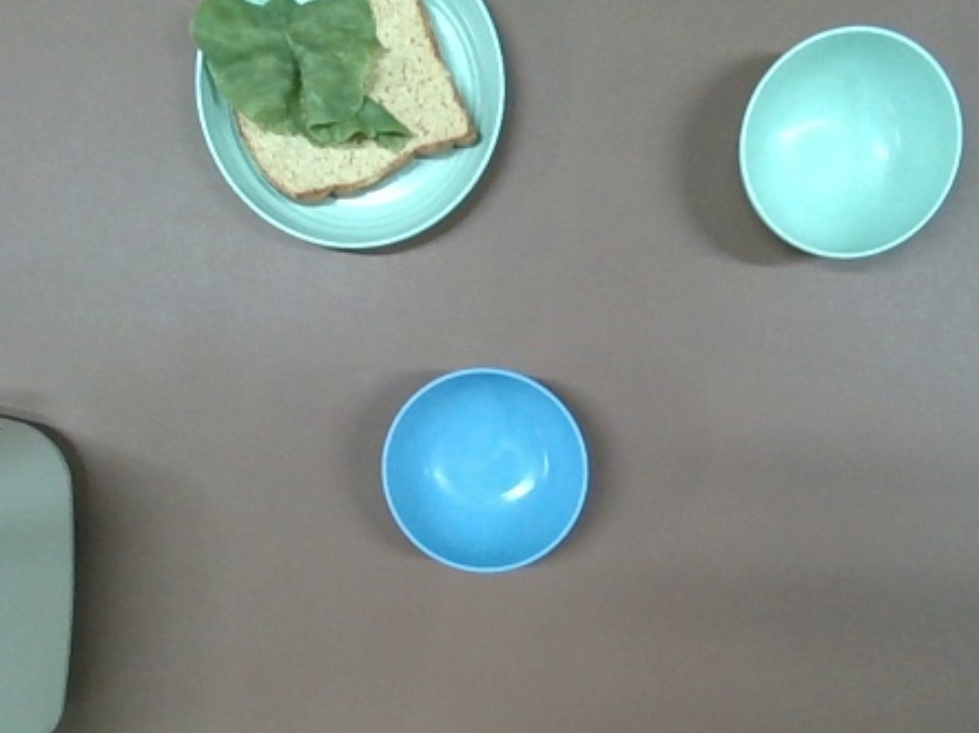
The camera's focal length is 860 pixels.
Prompt: Give me the depth of the green plate. Use inches. Number only.
Response: 22.5

Prompt: Tell me the distance from the viewpoint to the green bowl located at (849,142). Use inches. Number only.
Response: 22.0

Prompt: Estimate the blue bowl located at (486,450)'s real width, not how big it looks in the image. Use inches. Number only.
Response: 5.4

Prompt: the green bowl located at (849,142) broader than 2.2 in
Response: yes

Prompt: Find the depth of the blue bowl located at (486,450). Use inches. Number only.
Response: 23.9

